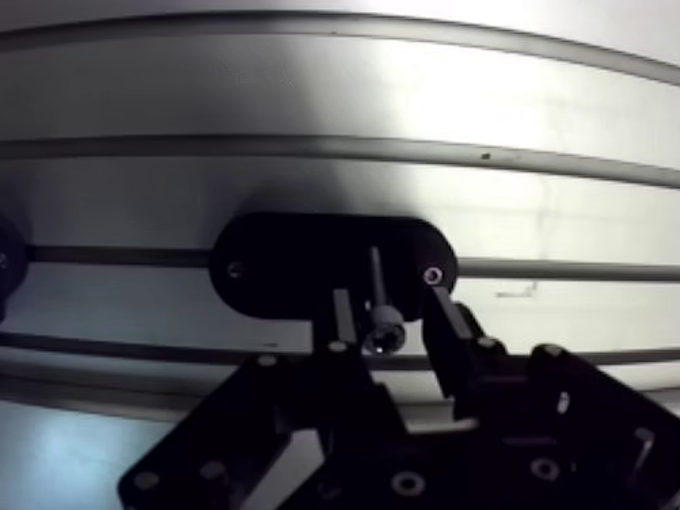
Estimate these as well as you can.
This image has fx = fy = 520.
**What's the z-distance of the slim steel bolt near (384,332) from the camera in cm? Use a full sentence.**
The range from the camera to the slim steel bolt near (384,332) is 17.9 cm.

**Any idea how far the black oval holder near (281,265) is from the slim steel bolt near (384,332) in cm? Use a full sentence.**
The distance separating the black oval holder near (281,265) and the slim steel bolt near (384,332) is roughly 5.6 cm.

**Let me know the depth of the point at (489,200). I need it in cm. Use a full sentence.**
Relative to the camera, the point at (489,200) sits at a depth of 21.7 cm.

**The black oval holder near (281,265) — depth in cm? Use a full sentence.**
From where the picture was taken, the black oval holder near (281,265) is about 21.1 cm away.

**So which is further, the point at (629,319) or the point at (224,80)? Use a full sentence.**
Between the point at (629,319) and the point at (224,80), the more distant from the lens is the point at (629,319).

